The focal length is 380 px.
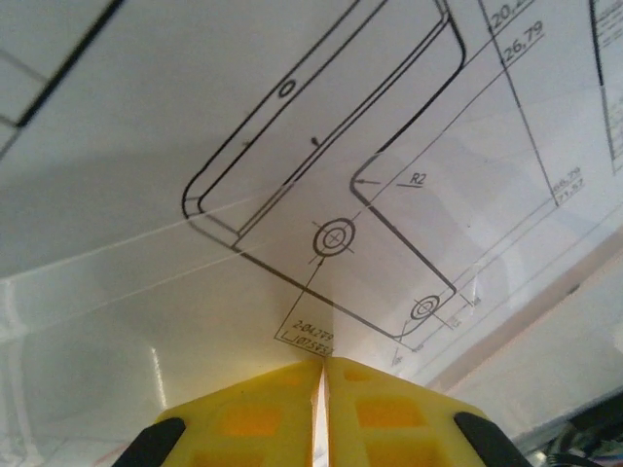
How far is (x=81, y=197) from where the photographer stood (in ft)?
0.191

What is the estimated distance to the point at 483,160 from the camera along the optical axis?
8.6 cm

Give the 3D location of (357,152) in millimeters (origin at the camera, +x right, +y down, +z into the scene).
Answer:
(9, -15, 72)

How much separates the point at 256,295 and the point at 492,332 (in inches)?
3.81

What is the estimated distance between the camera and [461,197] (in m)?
0.090

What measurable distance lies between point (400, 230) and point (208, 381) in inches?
2.28

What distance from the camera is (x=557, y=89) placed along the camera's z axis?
82 millimetres

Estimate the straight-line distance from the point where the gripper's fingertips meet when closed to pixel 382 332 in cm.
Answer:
2.4

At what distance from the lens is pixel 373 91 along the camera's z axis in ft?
0.217

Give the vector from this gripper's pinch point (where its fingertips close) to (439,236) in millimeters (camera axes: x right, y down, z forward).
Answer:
(30, -34, 2)

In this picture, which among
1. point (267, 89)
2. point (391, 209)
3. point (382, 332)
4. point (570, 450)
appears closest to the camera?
point (267, 89)

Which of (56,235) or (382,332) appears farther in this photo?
(382,332)

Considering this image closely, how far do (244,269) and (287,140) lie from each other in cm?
2.8

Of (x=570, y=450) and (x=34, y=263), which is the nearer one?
(x=34, y=263)

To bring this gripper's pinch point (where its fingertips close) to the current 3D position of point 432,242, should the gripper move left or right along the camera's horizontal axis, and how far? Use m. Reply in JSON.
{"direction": "right", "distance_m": 0.029}

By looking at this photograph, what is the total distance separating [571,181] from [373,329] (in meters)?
0.068

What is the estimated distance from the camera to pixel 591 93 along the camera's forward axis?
86 millimetres

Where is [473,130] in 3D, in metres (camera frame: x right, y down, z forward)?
(0.034, -0.021, 0.080)

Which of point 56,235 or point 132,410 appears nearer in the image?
point 56,235

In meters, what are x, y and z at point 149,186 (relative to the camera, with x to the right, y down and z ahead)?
(-0.026, -0.007, 0.061)

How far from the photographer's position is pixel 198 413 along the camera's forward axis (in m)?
0.065

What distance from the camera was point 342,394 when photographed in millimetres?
71

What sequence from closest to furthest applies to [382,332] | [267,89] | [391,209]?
1. [267,89]
2. [391,209]
3. [382,332]

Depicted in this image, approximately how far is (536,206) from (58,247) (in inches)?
4.39

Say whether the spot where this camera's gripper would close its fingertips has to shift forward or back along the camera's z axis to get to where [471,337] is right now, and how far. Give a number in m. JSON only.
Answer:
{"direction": "forward", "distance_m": 0.039}

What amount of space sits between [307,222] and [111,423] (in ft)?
0.211

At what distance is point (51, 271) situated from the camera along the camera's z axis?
0.207ft
